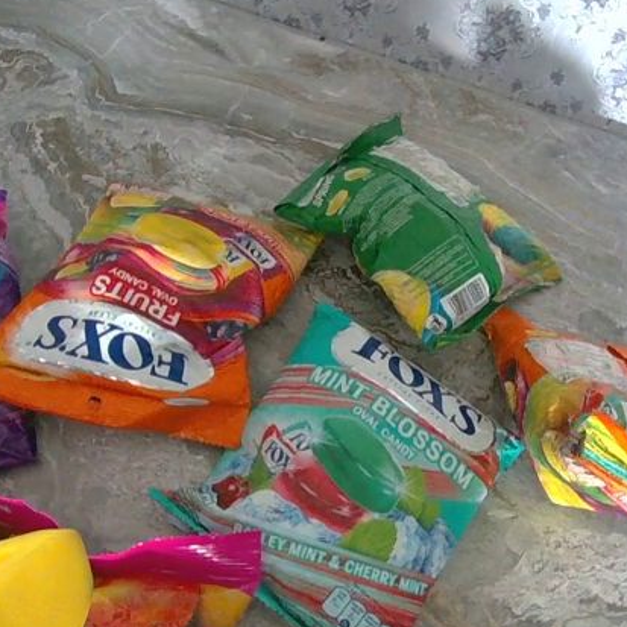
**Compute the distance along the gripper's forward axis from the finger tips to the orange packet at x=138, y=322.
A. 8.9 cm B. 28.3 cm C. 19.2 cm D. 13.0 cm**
C

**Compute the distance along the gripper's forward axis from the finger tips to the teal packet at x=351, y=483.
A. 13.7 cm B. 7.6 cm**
A

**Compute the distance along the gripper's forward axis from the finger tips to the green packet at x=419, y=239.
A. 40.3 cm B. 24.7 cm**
B

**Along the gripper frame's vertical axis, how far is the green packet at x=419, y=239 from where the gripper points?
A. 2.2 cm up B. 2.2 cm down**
B

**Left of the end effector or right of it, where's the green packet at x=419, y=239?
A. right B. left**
A

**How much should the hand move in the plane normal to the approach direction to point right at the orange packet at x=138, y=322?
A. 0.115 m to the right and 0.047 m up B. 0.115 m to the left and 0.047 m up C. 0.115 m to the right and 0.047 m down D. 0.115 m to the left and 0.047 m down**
D

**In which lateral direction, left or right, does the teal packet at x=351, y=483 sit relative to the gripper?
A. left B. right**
A

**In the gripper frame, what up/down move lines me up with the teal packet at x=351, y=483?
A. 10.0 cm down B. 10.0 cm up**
A

